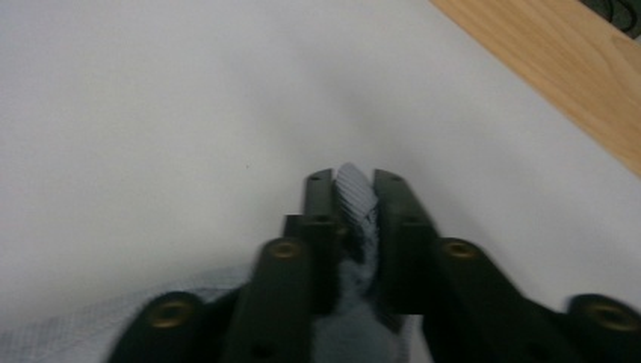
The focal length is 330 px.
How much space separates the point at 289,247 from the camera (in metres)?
0.071

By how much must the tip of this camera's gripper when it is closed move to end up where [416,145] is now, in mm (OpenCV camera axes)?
(28, -20, 13)

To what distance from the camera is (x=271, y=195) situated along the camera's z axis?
114 mm

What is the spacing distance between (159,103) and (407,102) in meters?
0.097

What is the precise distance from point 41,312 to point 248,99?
0.091 m

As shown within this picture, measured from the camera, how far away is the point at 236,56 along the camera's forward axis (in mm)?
136

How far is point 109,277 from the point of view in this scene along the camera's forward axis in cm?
10.1

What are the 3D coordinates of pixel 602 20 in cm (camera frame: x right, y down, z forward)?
(16.2, -9.2, 18.8)

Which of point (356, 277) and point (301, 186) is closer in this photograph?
point (356, 277)

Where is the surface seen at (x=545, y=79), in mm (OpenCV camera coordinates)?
(117, -53, 169)

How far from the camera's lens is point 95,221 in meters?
0.107

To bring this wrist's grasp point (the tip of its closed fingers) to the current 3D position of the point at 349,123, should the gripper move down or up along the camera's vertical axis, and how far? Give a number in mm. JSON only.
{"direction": "up", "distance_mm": 29}

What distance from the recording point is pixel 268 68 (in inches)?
5.29

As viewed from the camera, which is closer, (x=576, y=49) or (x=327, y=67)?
(x=327, y=67)

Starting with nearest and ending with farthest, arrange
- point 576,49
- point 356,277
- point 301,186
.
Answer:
point 356,277
point 301,186
point 576,49

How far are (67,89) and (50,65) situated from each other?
0.015m

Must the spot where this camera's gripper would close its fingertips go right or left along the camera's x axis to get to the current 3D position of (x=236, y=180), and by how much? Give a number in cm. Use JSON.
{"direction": "left", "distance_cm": 3.8}

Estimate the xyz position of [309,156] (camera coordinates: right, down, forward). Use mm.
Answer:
(-4, -9, 121)

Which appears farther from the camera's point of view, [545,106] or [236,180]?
[545,106]

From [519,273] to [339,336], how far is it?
0.229 ft

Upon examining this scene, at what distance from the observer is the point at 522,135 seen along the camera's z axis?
0.428 ft

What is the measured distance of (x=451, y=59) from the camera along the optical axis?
0.468 ft

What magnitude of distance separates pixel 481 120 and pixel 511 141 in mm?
14

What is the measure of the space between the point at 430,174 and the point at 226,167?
0.243 ft

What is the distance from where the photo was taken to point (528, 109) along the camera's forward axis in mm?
136

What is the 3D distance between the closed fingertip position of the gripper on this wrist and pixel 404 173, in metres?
0.024

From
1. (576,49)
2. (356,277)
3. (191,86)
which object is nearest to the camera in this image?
(356,277)
